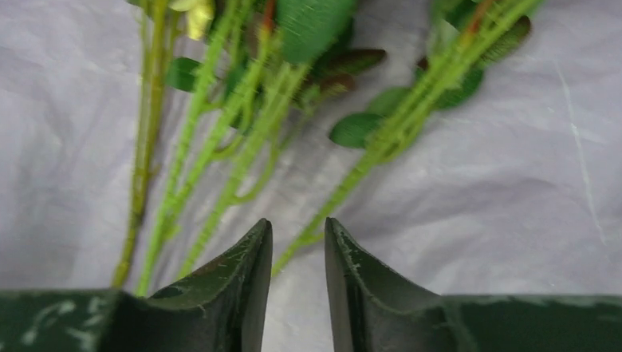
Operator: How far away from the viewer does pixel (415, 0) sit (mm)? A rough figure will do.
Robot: Roughly 182 mm from the viewpoint.
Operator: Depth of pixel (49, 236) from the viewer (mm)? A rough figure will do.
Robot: Close to 223 mm.
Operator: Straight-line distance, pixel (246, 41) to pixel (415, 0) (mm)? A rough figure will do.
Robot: Approximately 92 mm.
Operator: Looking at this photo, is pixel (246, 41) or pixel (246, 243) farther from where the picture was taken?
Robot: I think pixel (246, 41).
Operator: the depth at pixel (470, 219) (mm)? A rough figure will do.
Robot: The camera is 169 mm from pixel (470, 219).
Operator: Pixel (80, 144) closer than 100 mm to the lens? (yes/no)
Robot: no
